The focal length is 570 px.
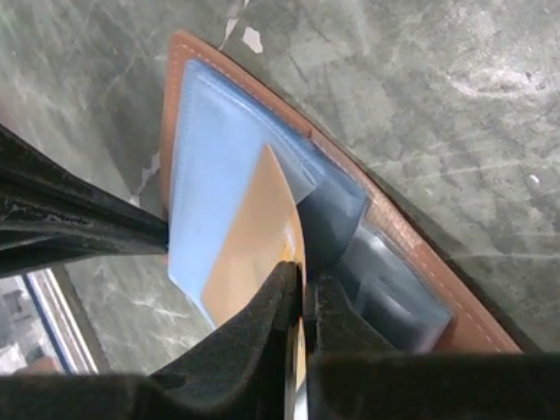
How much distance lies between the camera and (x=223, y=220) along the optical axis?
0.186 m

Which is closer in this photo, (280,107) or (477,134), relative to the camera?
(477,134)

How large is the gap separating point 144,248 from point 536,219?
150 mm

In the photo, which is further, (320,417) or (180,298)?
(180,298)

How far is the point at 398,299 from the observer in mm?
139

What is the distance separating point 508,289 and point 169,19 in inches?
5.43

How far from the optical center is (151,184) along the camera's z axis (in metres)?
0.237

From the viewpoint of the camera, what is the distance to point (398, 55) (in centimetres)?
12.2

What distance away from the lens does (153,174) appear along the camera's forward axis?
0.233m

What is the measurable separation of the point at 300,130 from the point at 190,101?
4.3 centimetres

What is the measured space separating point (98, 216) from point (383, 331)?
113mm

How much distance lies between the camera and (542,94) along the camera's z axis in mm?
100

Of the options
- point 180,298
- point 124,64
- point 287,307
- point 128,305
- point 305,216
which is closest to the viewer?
point 287,307

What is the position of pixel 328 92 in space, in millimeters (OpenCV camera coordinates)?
(12, -30, 142)

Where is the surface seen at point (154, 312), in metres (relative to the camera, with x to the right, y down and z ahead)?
(-0.059, 0.049, 0.274)

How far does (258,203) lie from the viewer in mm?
170

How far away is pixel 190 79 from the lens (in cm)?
17.4

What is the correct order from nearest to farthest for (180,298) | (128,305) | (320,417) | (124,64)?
(320,417)
(124,64)
(180,298)
(128,305)

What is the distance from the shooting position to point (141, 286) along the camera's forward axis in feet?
0.910

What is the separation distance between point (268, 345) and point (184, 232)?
12.0 cm

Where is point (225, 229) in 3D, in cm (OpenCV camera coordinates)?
(-1.8, 0.6, 18.7)

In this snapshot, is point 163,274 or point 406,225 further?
point 163,274

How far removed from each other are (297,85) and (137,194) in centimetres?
12.2
